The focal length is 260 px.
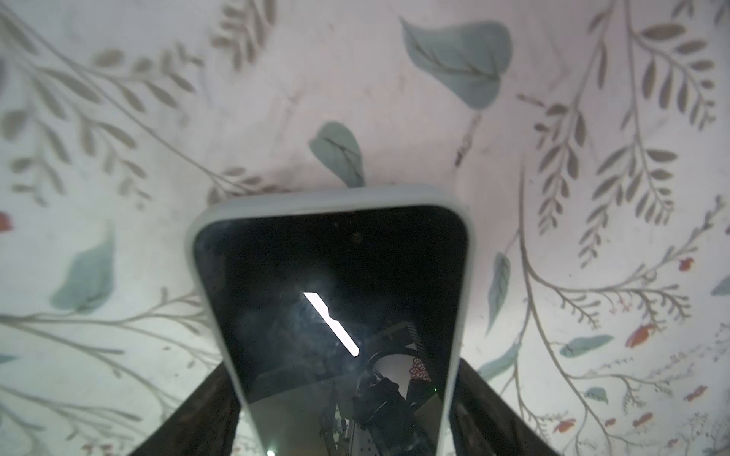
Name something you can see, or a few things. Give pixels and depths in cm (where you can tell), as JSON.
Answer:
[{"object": "pale blue soft case", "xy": [328, 200]}, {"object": "black-screened phone", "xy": [335, 276]}, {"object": "floral desk", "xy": [355, 98], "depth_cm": 6.5}]

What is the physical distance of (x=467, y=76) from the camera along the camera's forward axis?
6.8 cm

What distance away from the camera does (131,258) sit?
7.3cm

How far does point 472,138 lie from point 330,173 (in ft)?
0.141

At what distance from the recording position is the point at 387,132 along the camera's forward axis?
7.0 centimetres

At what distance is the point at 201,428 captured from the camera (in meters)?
0.067

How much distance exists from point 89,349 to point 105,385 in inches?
0.67

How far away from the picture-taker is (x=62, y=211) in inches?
2.55

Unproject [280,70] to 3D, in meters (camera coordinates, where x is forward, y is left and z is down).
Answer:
(0.060, 0.015, -0.034)

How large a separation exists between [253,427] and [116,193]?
0.067 metres

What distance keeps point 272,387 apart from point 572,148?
12.0cm

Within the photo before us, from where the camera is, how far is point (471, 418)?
0.224 feet

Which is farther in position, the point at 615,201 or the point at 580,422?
the point at 580,422

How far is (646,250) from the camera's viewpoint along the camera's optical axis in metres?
0.108

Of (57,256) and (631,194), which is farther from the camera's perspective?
(631,194)

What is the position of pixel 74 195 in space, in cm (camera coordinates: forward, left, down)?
(6.4, 6.7, -0.7)

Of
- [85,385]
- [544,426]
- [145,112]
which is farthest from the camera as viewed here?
[544,426]

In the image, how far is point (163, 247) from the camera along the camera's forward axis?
0.073m
